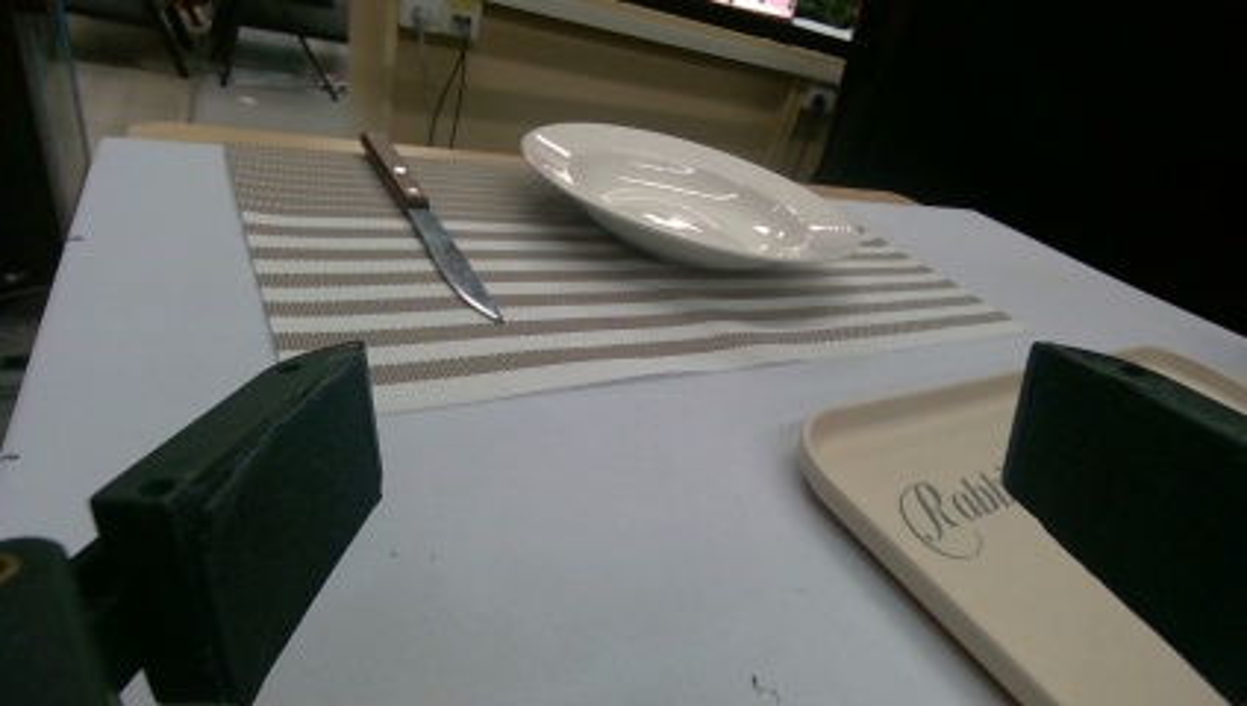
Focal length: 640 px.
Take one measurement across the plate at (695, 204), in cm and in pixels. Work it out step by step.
Real size ≈ 19.2 cm
Edge pixels: (531, 163), (857, 245)
Size in pixels = sqrt((857 - 531)^2 + (245 - 163)^2) = 336 px
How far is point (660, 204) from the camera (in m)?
0.429
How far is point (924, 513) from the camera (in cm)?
22.3
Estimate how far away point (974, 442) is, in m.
0.274
